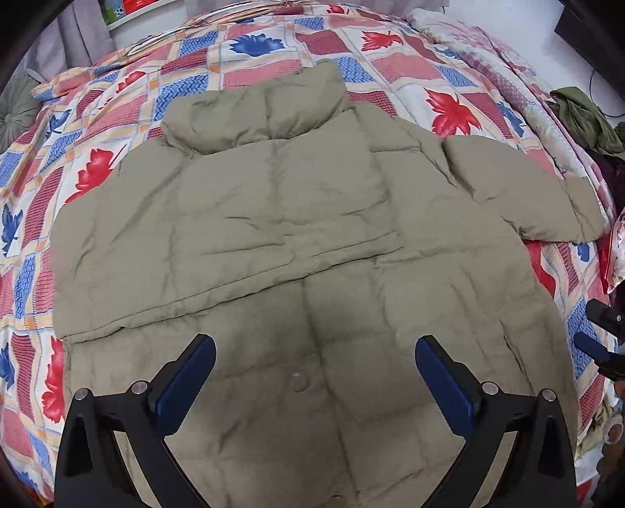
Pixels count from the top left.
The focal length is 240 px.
depth to the spot at (452, 395) = 67 millimetres
pixel of the snap button = (299, 381)
distance between the spot at (233, 138) and the spot at (395, 353) = 253 millimetres
pixel of the khaki puffer jacket = (274, 203)
